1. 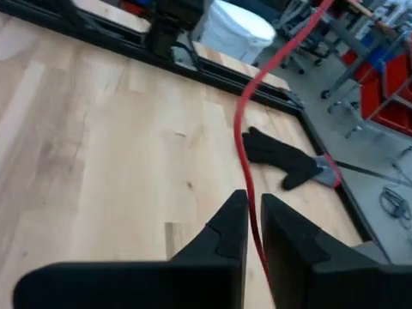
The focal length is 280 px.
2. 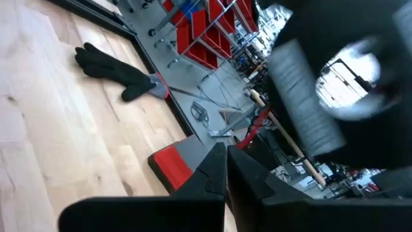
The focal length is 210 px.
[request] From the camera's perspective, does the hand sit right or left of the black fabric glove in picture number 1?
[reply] left
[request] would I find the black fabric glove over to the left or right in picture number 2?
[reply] left
